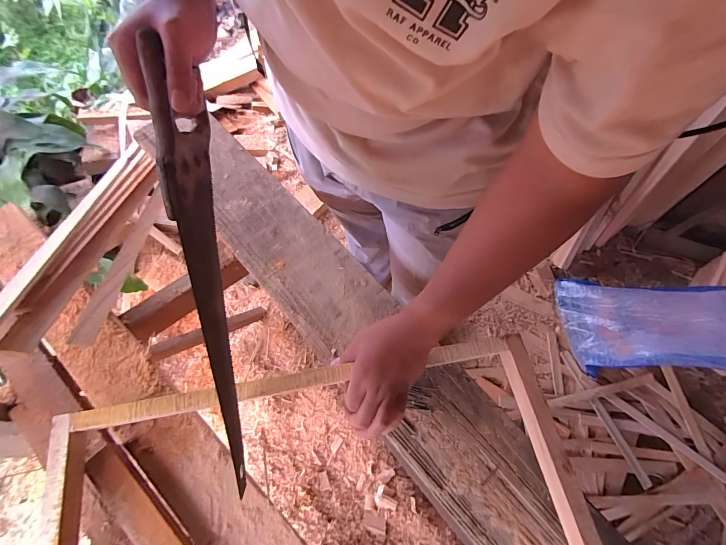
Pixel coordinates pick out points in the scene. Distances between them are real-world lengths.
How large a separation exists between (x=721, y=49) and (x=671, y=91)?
0.083 feet

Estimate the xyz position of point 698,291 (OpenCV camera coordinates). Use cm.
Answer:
(102.0, 5.9, 103.2)

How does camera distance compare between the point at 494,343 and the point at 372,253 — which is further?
the point at 372,253

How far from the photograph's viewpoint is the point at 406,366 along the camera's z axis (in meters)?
0.44

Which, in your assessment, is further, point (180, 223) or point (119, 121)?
point (119, 121)

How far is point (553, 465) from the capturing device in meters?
0.42

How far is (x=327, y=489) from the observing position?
83.2 cm

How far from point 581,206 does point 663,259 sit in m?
1.34

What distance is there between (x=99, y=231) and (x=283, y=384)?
513 millimetres

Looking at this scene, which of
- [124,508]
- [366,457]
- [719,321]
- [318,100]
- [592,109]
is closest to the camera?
[592,109]

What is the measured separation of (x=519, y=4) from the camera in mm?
176

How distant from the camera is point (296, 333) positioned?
3.437 feet

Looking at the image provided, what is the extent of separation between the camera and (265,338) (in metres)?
1.03

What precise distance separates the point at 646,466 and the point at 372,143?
1.26 m

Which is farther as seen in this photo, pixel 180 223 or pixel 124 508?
pixel 124 508

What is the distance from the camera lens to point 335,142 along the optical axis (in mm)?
482

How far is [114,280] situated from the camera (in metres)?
0.62

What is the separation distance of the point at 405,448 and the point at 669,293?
3.500ft

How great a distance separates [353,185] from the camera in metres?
0.54

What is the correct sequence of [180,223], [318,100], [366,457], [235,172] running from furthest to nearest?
[366,457], [235,172], [318,100], [180,223]

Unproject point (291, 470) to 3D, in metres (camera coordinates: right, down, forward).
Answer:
(-0.180, 0.499, 0.854)

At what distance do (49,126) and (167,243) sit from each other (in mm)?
530

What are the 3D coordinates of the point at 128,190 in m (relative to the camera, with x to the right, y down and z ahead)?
(-0.554, -0.192, 0.801)
